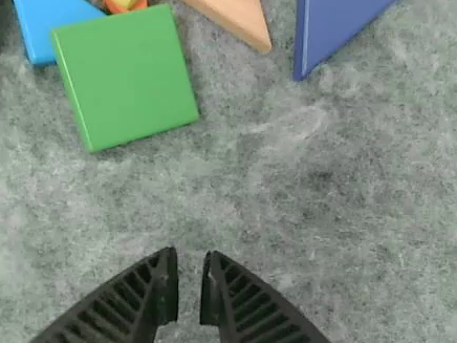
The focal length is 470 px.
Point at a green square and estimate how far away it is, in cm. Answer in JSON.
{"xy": [122, 64], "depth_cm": 13.8}
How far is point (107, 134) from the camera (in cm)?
13.6
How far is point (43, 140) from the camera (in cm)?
14.2
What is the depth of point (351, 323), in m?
0.153
